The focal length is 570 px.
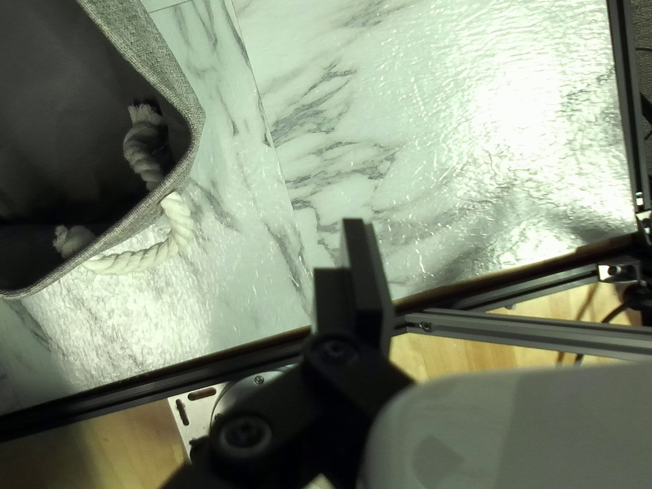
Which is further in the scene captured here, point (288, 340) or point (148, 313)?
point (288, 340)

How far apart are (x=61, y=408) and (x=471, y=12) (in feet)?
1.732

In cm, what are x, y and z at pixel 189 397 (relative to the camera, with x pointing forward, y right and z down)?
(55.7, -13.5, 15.2)

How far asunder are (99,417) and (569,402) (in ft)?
1.840

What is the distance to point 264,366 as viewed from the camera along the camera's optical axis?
1.845 ft

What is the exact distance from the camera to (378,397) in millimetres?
92

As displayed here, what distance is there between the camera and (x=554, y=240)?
0.560m

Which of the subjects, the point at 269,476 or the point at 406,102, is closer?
the point at 269,476

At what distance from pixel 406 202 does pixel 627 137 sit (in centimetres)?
21.1

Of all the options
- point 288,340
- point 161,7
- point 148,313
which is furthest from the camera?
point 288,340

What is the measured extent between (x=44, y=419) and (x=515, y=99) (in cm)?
53.7

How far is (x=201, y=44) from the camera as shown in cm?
47.5

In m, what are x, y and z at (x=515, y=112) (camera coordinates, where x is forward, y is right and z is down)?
(0.524, 0.169, -0.118)

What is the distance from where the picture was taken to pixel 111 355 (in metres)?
0.537

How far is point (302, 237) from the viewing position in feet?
1.741

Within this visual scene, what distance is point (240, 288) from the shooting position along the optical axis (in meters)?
0.536

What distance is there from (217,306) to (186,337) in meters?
0.043

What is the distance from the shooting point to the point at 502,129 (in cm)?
52.6

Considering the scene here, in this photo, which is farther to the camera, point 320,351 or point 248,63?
point 248,63

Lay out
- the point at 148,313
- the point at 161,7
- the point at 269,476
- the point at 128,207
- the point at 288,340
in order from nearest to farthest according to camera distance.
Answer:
the point at 269,476
the point at 161,7
the point at 128,207
the point at 148,313
the point at 288,340

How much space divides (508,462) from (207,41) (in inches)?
18.48

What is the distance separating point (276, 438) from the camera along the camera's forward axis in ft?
0.299

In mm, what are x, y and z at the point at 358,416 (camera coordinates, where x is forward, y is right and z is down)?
(92, 5, 28)
